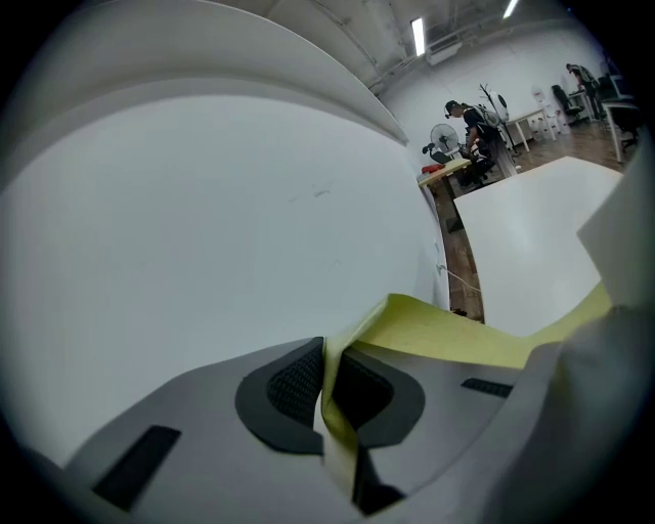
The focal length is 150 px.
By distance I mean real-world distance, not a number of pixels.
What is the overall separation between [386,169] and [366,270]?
65.1 centimetres

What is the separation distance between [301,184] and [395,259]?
0.316 metres

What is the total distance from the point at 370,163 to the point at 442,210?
2.426m

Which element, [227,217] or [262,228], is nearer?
[227,217]

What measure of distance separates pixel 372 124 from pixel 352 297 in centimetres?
143.9

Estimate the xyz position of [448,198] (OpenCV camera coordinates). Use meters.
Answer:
(2.286, -1.173, 2.290)

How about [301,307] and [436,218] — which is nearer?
[301,307]

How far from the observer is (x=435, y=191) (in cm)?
292.5

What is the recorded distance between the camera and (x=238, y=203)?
0.153 meters

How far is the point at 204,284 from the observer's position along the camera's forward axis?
0.369 ft

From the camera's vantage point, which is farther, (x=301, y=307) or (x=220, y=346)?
(x=301, y=307)

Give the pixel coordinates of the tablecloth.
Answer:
(451, 333)

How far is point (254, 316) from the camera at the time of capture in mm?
135

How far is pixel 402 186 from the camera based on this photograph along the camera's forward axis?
81.3cm

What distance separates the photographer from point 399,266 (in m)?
0.413

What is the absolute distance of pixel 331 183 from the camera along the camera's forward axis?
28.9cm

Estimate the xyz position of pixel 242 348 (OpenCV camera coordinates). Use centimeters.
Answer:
(-7.6, 8.0, 11.8)

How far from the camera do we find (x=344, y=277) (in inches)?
9.36
